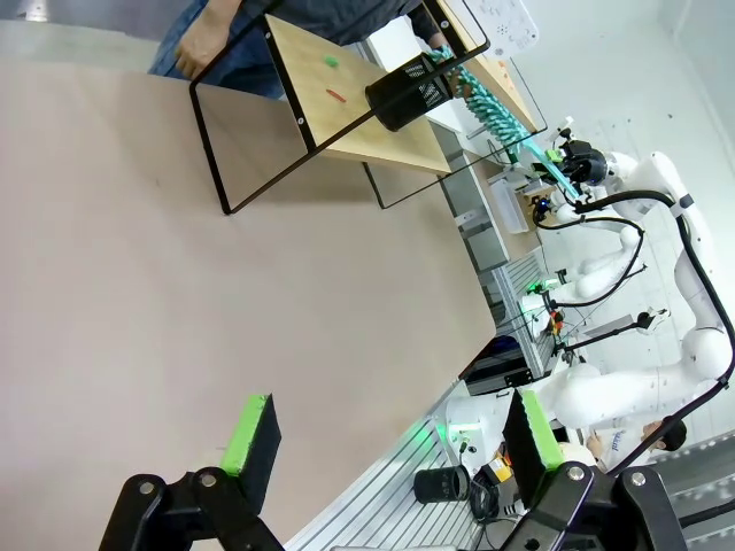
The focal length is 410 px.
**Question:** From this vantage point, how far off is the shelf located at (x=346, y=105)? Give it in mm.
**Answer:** 485 mm

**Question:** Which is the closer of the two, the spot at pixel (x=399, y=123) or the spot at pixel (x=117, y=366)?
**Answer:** The spot at pixel (x=117, y=366)

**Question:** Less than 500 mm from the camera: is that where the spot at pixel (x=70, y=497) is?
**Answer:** Yep

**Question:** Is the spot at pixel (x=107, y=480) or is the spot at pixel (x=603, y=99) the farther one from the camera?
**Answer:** The spot at pixel (x=603, y=99)

